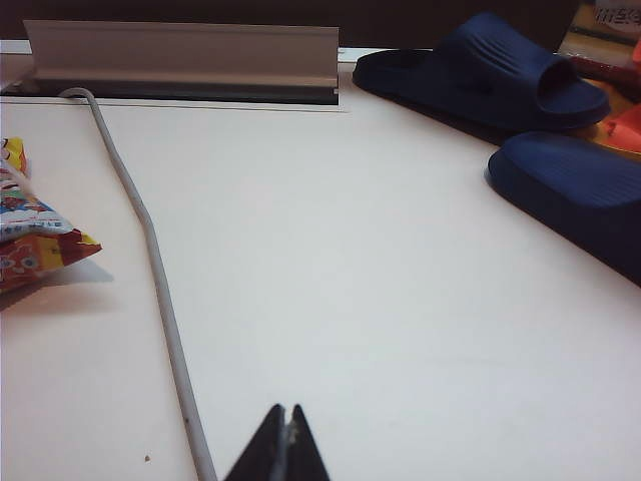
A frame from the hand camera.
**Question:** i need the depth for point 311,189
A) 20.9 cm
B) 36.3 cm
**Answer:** B

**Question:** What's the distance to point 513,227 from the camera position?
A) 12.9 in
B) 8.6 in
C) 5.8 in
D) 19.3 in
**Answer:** A

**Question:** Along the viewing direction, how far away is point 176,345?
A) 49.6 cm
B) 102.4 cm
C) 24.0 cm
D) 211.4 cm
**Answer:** C

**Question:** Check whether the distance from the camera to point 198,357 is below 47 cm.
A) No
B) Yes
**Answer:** B

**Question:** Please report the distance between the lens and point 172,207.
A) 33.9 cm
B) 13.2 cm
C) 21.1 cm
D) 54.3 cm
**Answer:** A

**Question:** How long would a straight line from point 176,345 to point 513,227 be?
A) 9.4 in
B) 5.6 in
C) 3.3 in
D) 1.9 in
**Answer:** A

